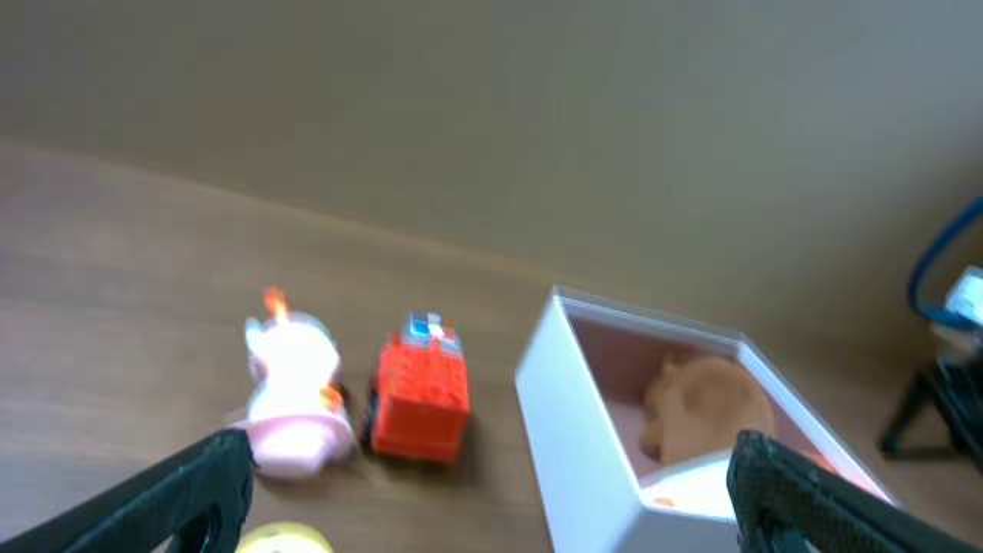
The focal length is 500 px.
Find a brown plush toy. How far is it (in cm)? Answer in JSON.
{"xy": [708, 401], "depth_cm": 37.8}
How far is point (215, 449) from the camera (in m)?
0.084
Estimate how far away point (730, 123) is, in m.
0.604
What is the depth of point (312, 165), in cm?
56.5
